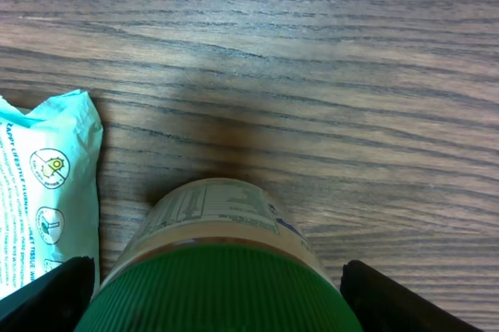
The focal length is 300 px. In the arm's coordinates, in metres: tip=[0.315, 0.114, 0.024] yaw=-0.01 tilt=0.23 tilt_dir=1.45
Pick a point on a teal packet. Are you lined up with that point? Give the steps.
Teal packet: pixel (1, 184)
Where the gripper would land: (217, 232)
Gap right in the image ≈ -0.070 m
Gap up in the image ≈ 0.027 m
Image right, in the arm's axes = (cos(yaw), sin(yaw)) = (cos(-0.01), sin(-0.01)) = (1.000, -0.010)
Image up, in the arm's axes = (-sin(yaw), cos(yaw)) = (0.010, 1.000)
Move = gap right * image right + gap up * image up = -0.070 * (1.000, -0.010) + 0.027 * (0.010, 1.000) = (-0.070, 0.028) m
Goal = tip + move = (0.315, 0.114) + (-0.070, 0.028) = (0.245, 0.142) m
Distance to move = sqrt((-0.070)^2 + 0.028^2) = 0.075 m
Lined up (within 0.02 m)? 0.075 >= 0.02, so no
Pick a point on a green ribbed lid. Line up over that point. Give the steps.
Green ribbed lid: pixel (222, 286)
Where the gripper would land: (217, 232)
Gap right in the image ≈ 0.001 m
Gap up in the image ≈ 0.016 m (measured parallel to the ground, though from here the point appears below the landing spot)
Image right, in the arm's axes = (cos(yaw), sin(yaw)) = (cos(-0.01), sin(-0.01)) = (1.000, -0.010)
Image up, in the arm's axes = (-sin(yaw), cos(yaw)) = (0.010, 1.000)
Move = gap right * image right + gap up * image up = 0.001 * (1.000, -0.010) + 0.016 * (0.010, 1.000) = (0.001, 0.016) m
Goal = tip + move = (0.315, 0.114) + (0.001, 0.016) = (0.316, 0.130) m
Distance to move = sqrt(0.001^2 + 0.016^2) = 0.016 m
Lined up already (within 0.02 m)? 0.016 < 0.02, so yes
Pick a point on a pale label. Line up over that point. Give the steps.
Pale label: pixel (213, 207)
Where the gripper would land: (217, 232)
Gap right in the image ≈ -0.001 m
Gap up in the image ≈ 0.022 m
Image right, in the arm's axes = (cos(yaw), sin(yaw)) = (cos(-0.01), sin(-0.01)) = (1.000, -0.010)
Image up, in the arm's axes = (-sin(yaw), cos(yaw)) = (0.010, 1.000)
Move = gap right * image right + gap up * image up = -0.001 * (1.000, -0.010) + 0.022 * (0.010, 1.000) = (-0.001, 0.022) m
Goal = tip + move = (0.315, 0.114) + (-0.001, 0.022) = (0.314, 0.136) m
Distance to move = sqrt((-0.001)^2 + 0.022^2) = 0.022 m
Lined up already (within 0.02 m)? 0.022 >= 0.02, so no
